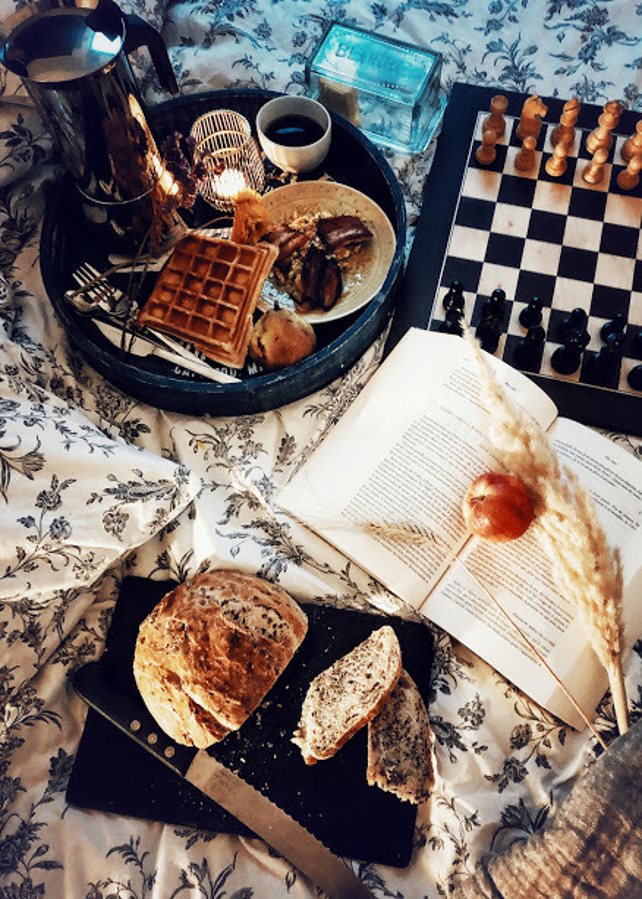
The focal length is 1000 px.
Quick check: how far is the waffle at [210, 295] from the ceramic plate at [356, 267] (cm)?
15.6cm
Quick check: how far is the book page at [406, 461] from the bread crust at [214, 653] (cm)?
26.6cm
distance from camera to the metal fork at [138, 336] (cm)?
99.5cm
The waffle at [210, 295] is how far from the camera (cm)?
99.7cm
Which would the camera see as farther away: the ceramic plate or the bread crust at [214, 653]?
The ceramic plate
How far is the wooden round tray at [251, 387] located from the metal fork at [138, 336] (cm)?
13.2cm
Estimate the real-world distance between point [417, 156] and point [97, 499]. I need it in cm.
53.7cm
